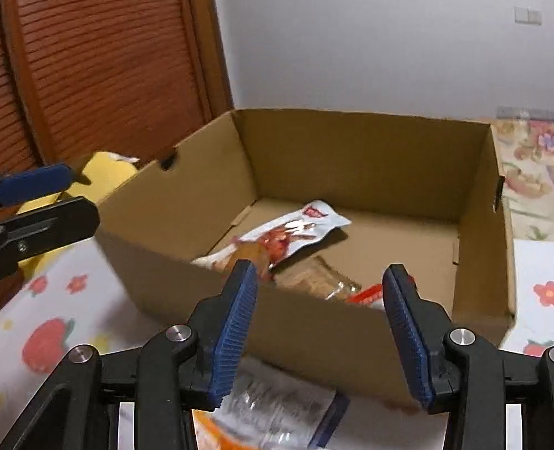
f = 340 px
Between the surface at (376,137) and the surface at (377,52), the nearer to the camera turns out to be the surface at (376,137).
Measured point to point, the surface at (376,137) and the surface at (331,139) are 5.0 centimetres apart.
The surface at (377,52) and the surface at (208,272) are 195.8 centimetres apart.
The surface at (395,408) is at a depth of 20.8 centimetres.
Comparing how far the surface at (331,139) and the surface at (154,41) are from the camera, the farther is the surface at (154,41).
